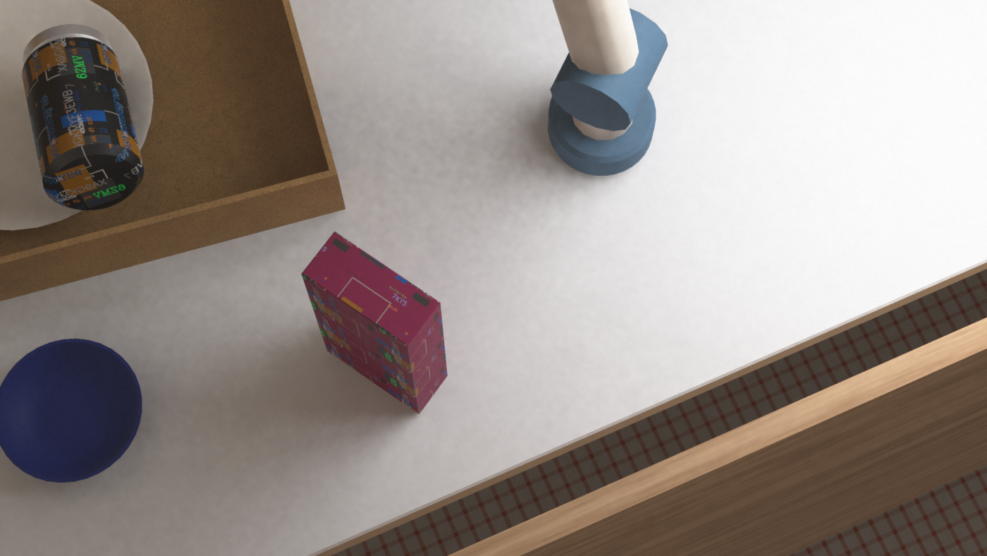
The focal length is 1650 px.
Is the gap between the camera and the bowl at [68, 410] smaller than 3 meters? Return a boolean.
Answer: True
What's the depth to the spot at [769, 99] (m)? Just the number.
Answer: 1.40
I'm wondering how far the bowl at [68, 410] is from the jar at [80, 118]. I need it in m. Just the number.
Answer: 0.23
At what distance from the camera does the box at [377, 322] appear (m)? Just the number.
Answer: 1.14
